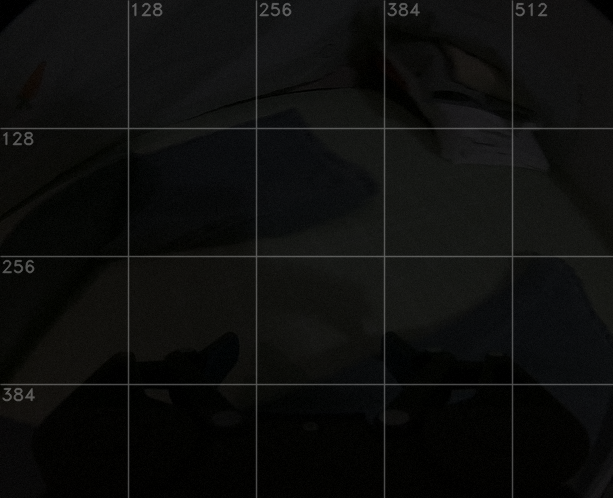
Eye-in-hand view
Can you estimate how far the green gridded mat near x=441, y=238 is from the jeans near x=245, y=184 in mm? around 187 mm
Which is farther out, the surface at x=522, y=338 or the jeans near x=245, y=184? the jeans near x=245, y=184
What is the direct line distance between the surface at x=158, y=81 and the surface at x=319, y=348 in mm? around 365 mm
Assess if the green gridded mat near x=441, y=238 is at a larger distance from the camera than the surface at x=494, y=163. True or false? false
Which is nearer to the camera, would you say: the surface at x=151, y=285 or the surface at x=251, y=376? the surface at x=251, y=376
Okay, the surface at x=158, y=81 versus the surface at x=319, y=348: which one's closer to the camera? the surface at x=319, y=348
